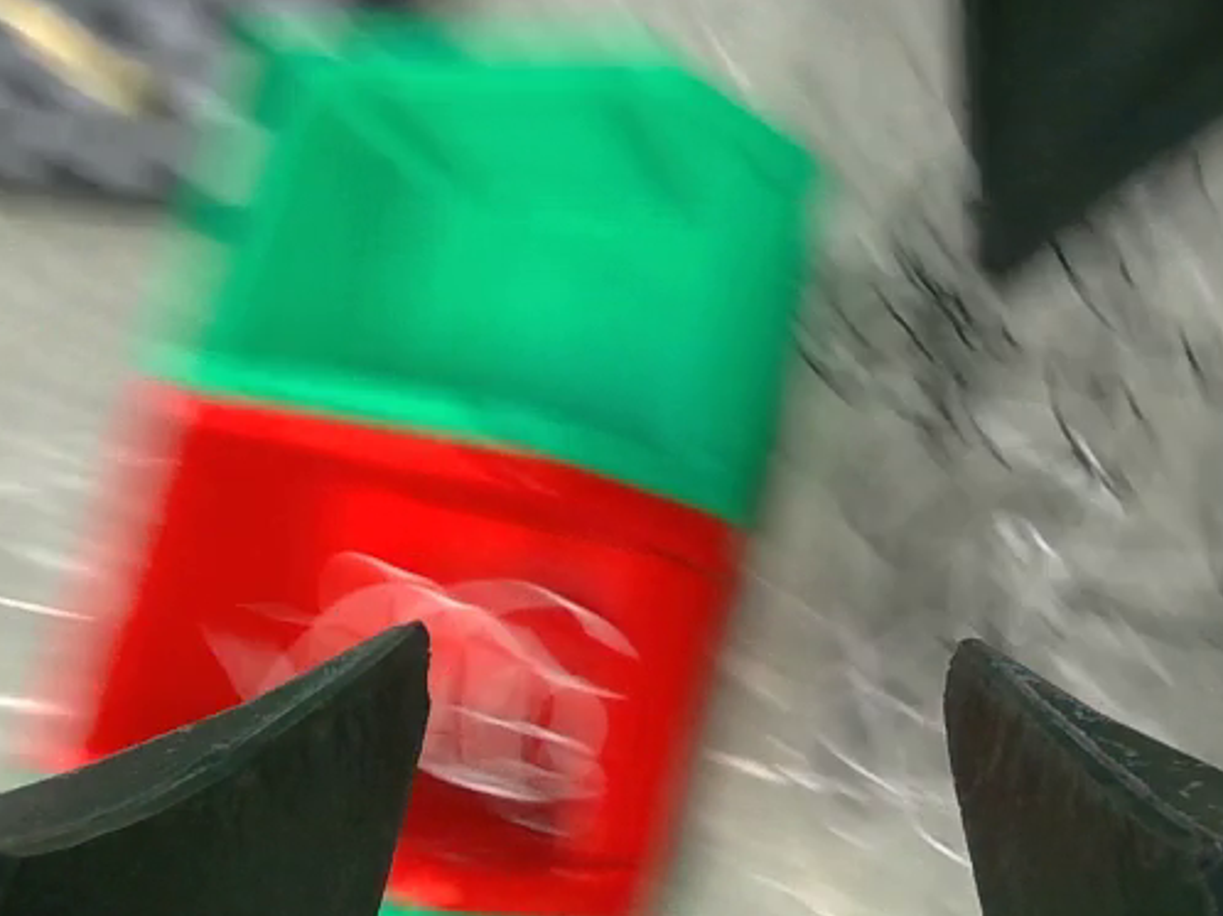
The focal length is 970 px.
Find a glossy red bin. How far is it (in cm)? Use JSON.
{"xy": [570, 593], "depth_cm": 32.1}
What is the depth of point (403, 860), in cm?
24.1
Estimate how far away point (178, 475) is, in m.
0.30
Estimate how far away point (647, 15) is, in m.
0.35
